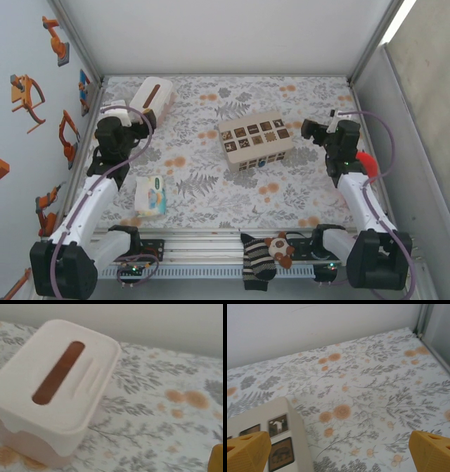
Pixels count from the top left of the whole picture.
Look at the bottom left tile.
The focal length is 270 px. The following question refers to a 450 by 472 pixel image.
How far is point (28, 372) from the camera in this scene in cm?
32.8

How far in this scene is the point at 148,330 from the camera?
1.965ft

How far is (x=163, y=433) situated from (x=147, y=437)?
30 mm

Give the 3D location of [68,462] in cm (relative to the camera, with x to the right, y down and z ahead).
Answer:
(-5.4, 9.2, 34.3)

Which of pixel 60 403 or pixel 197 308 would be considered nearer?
pixel 60 403

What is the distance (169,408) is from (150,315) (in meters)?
0.212

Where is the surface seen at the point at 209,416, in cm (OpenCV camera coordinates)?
(16.2, 4.5, 48.2)

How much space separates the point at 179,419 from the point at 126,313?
24.3 cm

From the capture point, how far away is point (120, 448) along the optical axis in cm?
39.4

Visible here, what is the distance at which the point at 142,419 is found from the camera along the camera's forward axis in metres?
0.439

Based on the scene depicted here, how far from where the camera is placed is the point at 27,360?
33.9 centimetres

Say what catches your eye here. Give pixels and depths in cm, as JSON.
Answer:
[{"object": "tissue box", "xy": [52, 393], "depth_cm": 32.1}]

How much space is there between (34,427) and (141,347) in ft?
1.115

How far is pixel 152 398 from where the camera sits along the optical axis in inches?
18.71

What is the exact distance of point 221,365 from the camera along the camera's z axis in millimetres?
590

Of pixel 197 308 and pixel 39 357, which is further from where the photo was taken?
pixel 197 308

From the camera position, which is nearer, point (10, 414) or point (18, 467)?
point (10, 414)

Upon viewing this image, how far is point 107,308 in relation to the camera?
0.555 m
